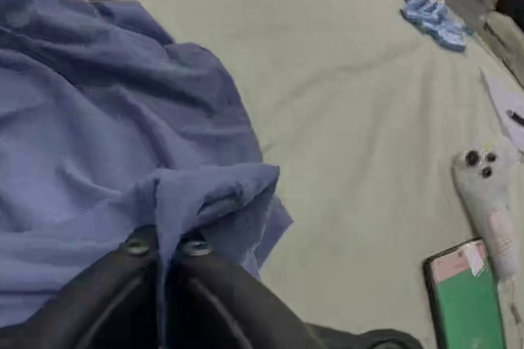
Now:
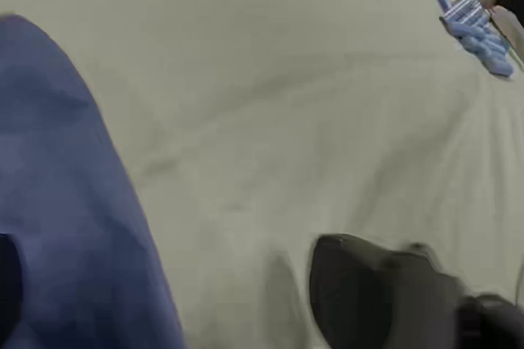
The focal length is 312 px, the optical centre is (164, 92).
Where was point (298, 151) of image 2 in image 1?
[265, 63]
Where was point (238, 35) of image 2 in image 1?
[235, 14]
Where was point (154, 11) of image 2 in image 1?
[185, 1]
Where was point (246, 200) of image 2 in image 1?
[234, 80]
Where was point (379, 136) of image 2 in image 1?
[320, 63]
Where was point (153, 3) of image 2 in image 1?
out of view
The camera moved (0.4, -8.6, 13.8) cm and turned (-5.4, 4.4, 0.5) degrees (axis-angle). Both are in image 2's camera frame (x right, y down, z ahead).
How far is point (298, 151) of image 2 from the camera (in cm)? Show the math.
Same point in image 1: (265, 63)
Lens distortion: too large to triangulate
Estimated depth ≈ 15.0 cm
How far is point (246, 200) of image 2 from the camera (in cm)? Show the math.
Same point in image 1: (234, 80)
Lens distortion: too large to triangulate
Estimated depth ≈ 13.2 cm
